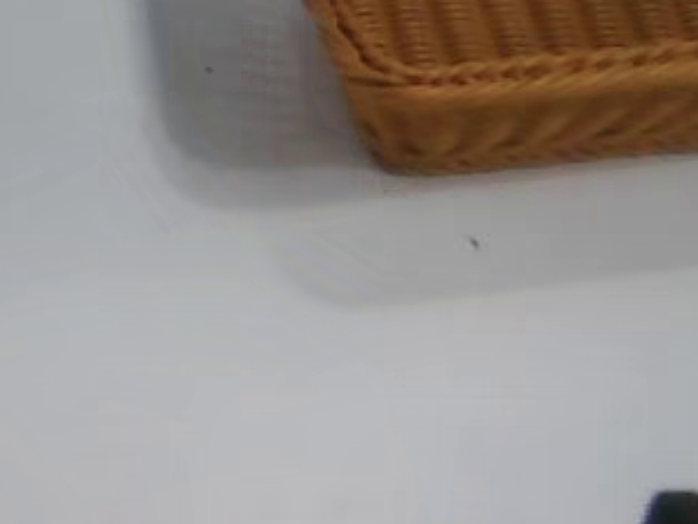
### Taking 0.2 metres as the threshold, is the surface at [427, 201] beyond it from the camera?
Yes

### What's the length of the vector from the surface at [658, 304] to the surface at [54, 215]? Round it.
0.22 metres

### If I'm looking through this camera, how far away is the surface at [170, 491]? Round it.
0.36 metres

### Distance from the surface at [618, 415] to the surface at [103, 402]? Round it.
0.17 metres

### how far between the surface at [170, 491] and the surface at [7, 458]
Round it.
0.05 metres

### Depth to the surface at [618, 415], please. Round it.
0.39 metres

